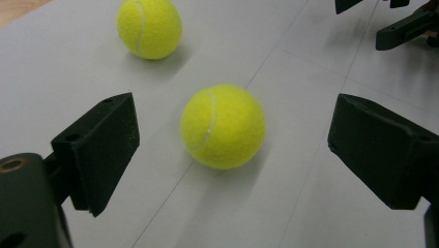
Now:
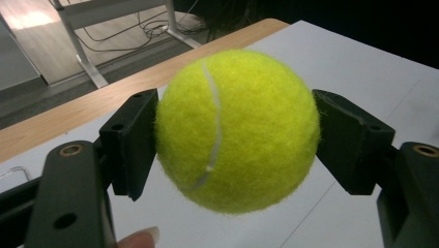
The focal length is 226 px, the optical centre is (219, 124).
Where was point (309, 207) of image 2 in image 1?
[186, 162]
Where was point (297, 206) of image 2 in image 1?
[172, 165]
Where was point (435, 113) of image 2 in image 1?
[332, 20]
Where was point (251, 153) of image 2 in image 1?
moved
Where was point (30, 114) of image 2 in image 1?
out of view
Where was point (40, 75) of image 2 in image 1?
out of view
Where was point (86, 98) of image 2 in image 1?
out of view
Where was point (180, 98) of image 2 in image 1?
moved
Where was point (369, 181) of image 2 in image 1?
on the gripper
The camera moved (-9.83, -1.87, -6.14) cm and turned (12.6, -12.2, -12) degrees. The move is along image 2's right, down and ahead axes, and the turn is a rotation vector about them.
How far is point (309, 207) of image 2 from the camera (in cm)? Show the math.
Match in image 1: (186, 162)
Lens distortion: small
With the camera's turn undone = (186, 162) rotated by (-12.6, 12.2, 12) degrees = (221, 212)
Parallax in x = 221 - 309 = -88 px
Pixels from centre = 221 - 219 = 2 px
Depth = (focal length * move right - pixels from centre * move ahead) / parallax = (226 * (-9.83) - 2 * (-6.14)) / (-88) = (-2221.58 - (-12.28)) / (-88) = -2209.3 / (-88) = 25.1 cm
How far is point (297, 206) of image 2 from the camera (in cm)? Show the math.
Match in image 1: (172, 165)
Lens distortion: small
With the camera's turn undone = (172, 165) rotated by (-12.6, 12.2, 12) degrees = (206, 211)
Parallax in x = 206 - 297 = -91 px
Pixels from centre = 206 - 219 = -13 px
Depth = (focal length * move right - pixels from centre * move ahead) / parallax = (226 * (-9.83) - (-13) * (-6.14)) / (-91) = (-2221.58 - 79.82) / (-91) = -2301.4 / (-91) = 25.3 cm
